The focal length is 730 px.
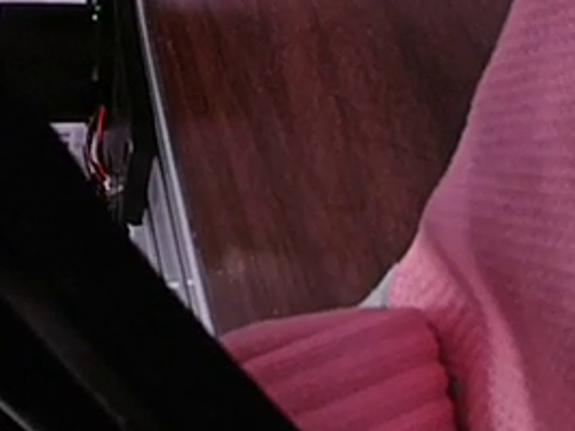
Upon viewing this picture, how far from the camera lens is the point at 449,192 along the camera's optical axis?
0.287 ft

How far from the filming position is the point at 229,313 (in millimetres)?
207

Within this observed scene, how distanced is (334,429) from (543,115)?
40 mm

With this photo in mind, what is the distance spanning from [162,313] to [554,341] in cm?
3.7

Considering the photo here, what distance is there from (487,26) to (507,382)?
4.7cm

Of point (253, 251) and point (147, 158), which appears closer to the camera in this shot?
point (253, 251)

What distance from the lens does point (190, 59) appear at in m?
0.233

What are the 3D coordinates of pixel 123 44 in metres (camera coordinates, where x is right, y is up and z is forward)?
(-0.071, 0.075, 0.308)

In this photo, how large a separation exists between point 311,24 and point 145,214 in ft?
0.598

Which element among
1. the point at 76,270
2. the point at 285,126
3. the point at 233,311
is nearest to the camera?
the point at 76,270

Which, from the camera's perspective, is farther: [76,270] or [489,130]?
[489,130]

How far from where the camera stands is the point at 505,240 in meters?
0.076

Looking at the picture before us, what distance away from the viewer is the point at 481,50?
93mm

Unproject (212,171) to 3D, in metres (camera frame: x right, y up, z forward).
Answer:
(-0.022, 0.013, 0.211)

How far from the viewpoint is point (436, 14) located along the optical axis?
10.3 cm

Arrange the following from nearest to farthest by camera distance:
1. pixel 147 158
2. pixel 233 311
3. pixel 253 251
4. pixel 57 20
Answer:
pixel 253 251 < pixel 233 311 < pixel 147 158 < pixel 57 20

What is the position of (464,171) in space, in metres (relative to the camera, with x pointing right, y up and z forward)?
(0.021, 0.005, 0.084)

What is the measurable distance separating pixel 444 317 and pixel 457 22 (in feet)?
0.136

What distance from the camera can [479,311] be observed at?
0.262 feet

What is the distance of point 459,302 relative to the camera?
0.275ft

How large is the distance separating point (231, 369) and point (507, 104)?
0.040 m

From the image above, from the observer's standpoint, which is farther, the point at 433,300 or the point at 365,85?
the point at 365,85

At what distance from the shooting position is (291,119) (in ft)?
0.508
